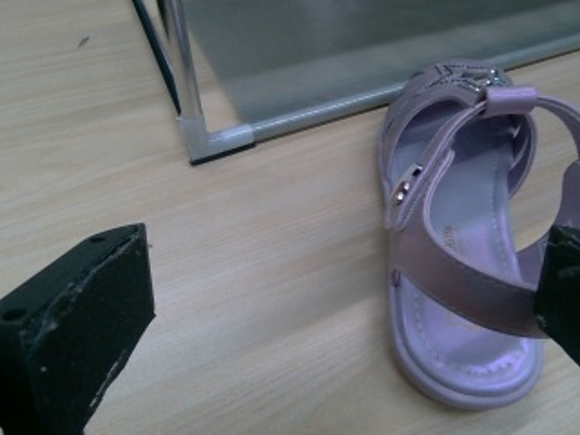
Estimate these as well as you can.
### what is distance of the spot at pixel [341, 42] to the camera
29.1cm

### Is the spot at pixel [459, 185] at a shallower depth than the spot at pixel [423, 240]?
no

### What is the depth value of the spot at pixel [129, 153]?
22.5cm

